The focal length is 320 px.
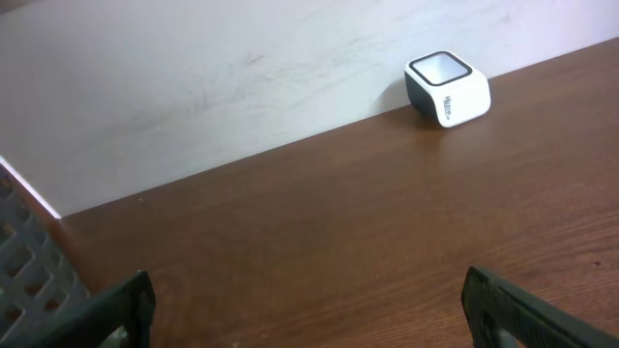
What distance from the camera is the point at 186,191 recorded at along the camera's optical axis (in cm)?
59.0

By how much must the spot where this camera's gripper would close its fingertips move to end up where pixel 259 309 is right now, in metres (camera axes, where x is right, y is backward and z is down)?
(-0.050, -0.213, 0.099)

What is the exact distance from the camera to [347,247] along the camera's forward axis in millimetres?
342

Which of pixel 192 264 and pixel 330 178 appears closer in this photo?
pixel 192 264

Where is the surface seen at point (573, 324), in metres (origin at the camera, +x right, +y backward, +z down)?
(0.052, -0.062, 0.030)

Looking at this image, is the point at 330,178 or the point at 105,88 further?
the point at 105,88

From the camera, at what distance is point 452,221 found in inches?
12.89

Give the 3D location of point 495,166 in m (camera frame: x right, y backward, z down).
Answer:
(0.225, -0.381, -0.010)

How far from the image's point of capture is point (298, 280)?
12.77 inches

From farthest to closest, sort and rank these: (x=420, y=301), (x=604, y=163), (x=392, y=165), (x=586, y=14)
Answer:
1. (x=586, y=14)
2. (x=392, y=165)
3. (x=604, y=163)
4. (x=420, y=301)

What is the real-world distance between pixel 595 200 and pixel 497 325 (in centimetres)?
31.4

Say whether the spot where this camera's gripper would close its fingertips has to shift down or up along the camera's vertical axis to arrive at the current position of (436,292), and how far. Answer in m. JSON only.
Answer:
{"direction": "down", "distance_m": 0.067}

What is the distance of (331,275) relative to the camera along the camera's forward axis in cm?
31.6

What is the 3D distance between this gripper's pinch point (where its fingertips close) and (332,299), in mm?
215

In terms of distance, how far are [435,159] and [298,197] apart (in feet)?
0.652

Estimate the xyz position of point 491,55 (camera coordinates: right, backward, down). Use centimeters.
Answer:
(33.3, -57.4, -22.0)

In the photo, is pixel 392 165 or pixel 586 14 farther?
pixel 586 14

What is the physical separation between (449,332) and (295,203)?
25.8cm

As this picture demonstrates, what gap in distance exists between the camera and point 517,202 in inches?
12.71

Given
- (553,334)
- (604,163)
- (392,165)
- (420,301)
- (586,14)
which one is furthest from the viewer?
(586,14)

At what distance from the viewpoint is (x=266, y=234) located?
40.6 cm

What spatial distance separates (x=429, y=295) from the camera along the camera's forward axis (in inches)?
10.46

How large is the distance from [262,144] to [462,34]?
42.2 centimetres

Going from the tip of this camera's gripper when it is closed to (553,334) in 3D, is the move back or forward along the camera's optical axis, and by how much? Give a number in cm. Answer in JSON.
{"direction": "back", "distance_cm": 3.5}

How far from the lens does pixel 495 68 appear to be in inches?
23.11

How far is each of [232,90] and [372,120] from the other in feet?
0.886

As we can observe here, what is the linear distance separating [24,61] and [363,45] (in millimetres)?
589
